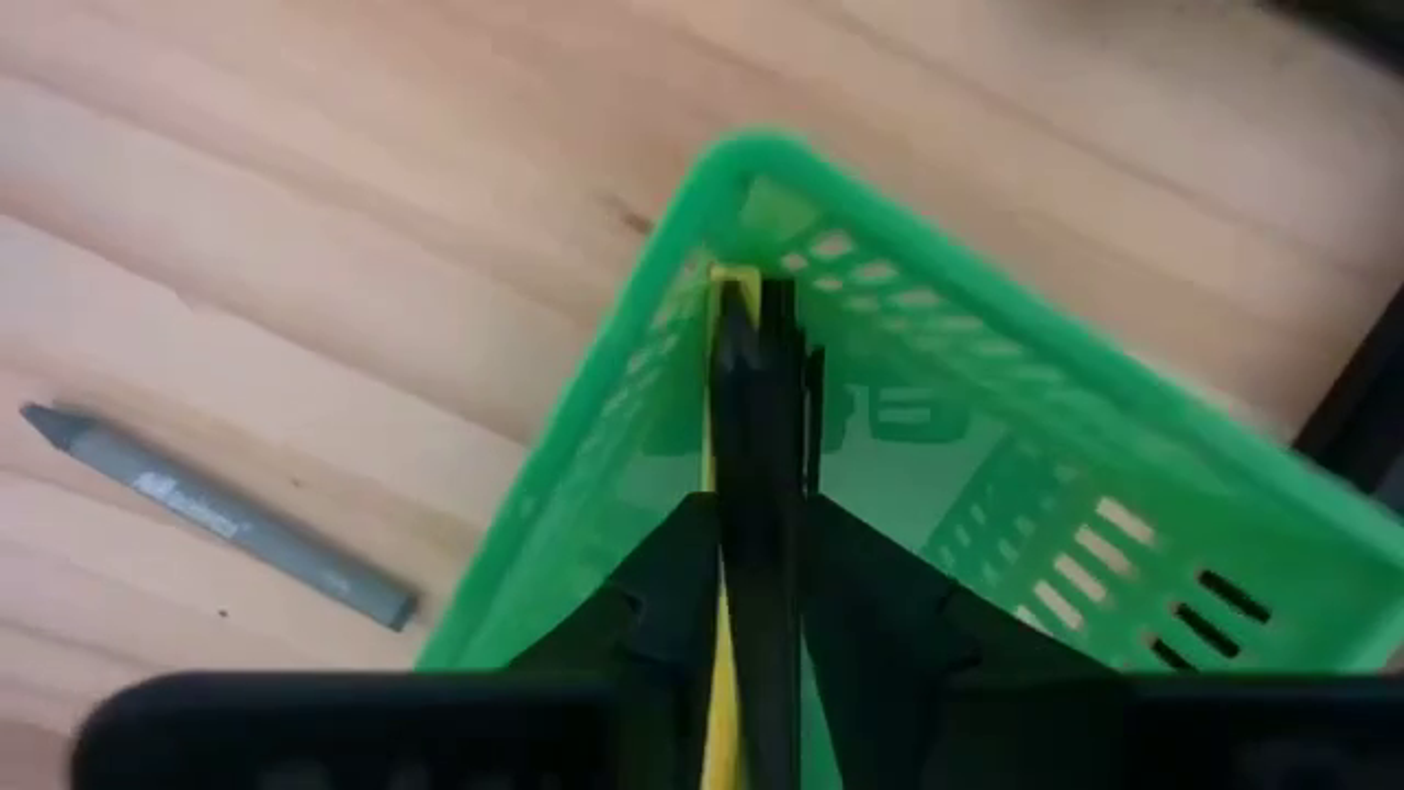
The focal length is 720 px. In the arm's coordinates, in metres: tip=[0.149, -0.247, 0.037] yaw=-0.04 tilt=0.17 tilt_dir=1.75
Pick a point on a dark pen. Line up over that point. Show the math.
Dark pen: pixel (753, 418)
Where the gripper would land: (763, 522)
Offset right in the image ≈ -0.003 m
Offset up in the image ≈ 0.017 m
Image right, in the arm's axes = (cos(yaw), sin(yaw)) = (cos(-0.04), sin(-0.04)) = (0.999, -0.040)
Image up, in the arm's axes = (-sin(yaw), cos(yaw)) = (0.040, 0.999)
Move = offset right × image right + offset up × image up = -0.003 × (0.999, -0.040) + 0.017 × (0.040, 0.999) = (-0.002, 0.017) m
Goal = tip + move = (0.149, -0.247) + (-0.002, 0.017) = (0.147, -0.230) m
Length of the move = √((-0.002)² + 0.017²) = 0.017 m
Lined up already (within 0.02 m)? 0.017 < 0.02, so yes
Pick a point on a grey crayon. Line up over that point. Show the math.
Grey crayon: pixel (216, 521)
Where the gripper would land: (763, 522)
Offset right in the image ≈ -0.115 m
Offset up in the image ≈ -0.016 m
Image right, in the arm's axes = (cos(yaw), sin(yaw)) = (cos(-0.04), sin(-0.04)) = (0.999, -0.040)
Image up, in the arm's axes = (-sin(yaw), cos(yaw)) = (0.040, 0.999)
Move = offset right × image right + offset up × image up = -0.115 × (0.999, -0.040) + (-0.016) × (0.040, 0.999) = (-0.116, -0.011) m
Goal = tip + move = (0.149, -0.247) + (-0.116, -0.011) = (0.033, -0.258) m
Length of the move = √((-0.116)² + (-0.011)²) = 0.117 m
Lined up already (within 0.02 m)? 0.117 ≥ 0.02, so no
